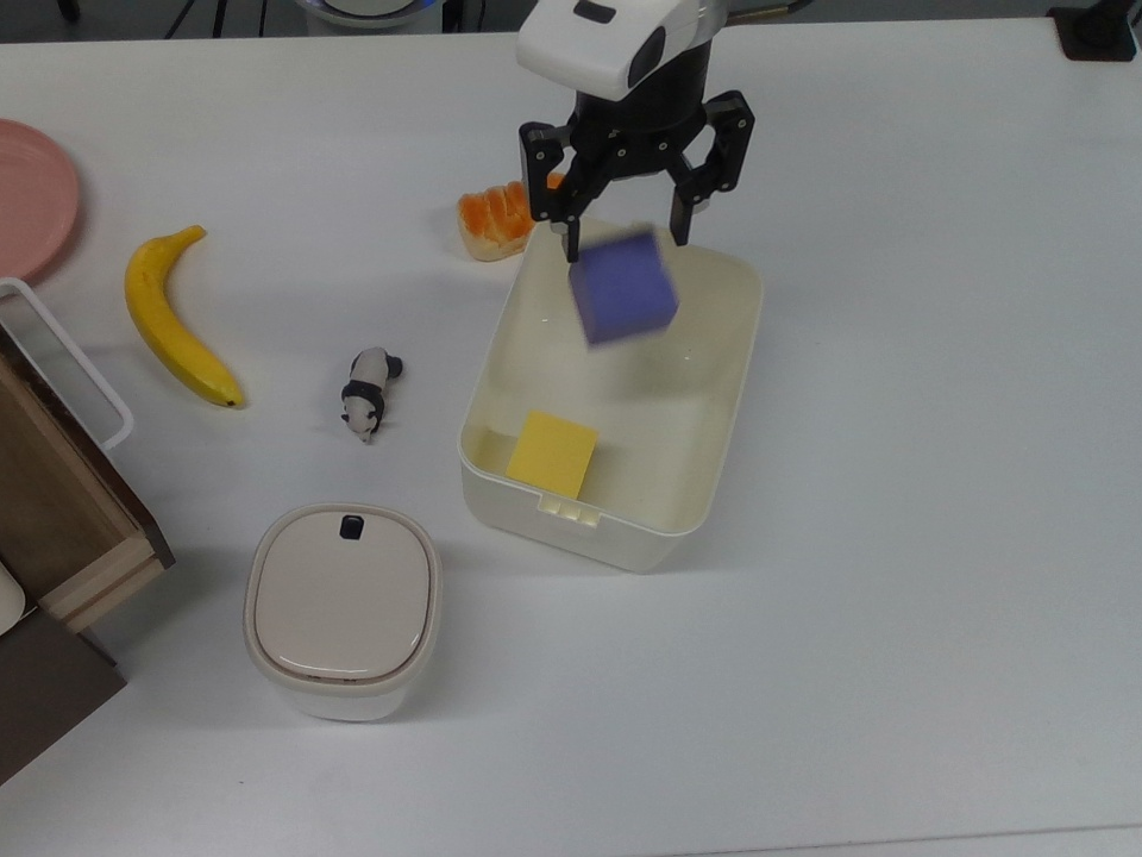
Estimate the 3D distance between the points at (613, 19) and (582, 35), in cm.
1.7
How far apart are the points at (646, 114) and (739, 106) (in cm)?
8.4
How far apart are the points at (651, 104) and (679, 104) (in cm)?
1.8
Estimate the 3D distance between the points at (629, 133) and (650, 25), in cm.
11.8
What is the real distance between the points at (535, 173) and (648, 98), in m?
0.09
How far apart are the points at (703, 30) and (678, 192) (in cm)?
15.6
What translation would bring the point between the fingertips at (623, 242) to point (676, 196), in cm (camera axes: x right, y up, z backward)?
3.1, 2.6, 2.1
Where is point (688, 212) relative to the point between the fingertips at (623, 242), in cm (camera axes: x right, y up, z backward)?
3.8, 1.5, 2.8
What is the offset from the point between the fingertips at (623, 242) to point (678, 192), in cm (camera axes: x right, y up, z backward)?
3.2, 2.9, 2.5
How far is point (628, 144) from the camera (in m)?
0.64
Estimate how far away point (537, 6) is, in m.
0.54
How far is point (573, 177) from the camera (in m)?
0.68
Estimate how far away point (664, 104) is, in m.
0.59
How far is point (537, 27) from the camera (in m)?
0.54
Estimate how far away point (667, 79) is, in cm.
58.2
